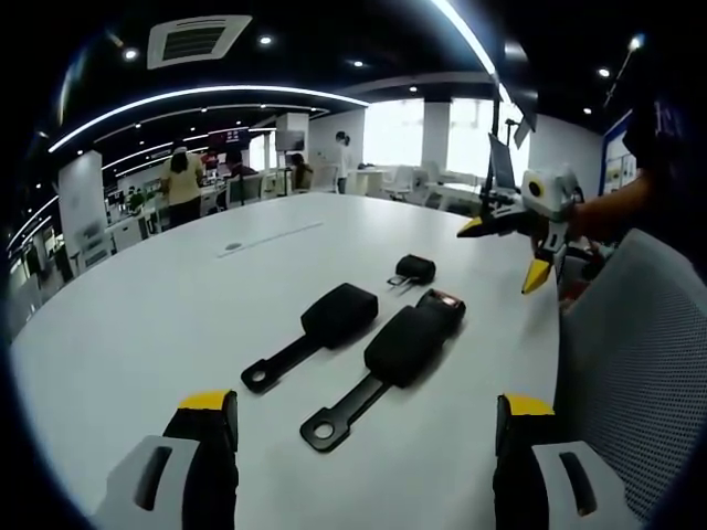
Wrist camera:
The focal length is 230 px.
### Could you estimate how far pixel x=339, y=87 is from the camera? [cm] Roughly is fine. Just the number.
344

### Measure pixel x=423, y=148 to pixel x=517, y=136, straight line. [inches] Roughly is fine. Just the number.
116

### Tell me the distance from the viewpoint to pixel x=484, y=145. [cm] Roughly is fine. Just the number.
288

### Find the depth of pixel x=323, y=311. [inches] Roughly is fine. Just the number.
9

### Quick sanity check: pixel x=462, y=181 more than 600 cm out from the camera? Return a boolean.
False

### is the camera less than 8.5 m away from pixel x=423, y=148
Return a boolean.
True

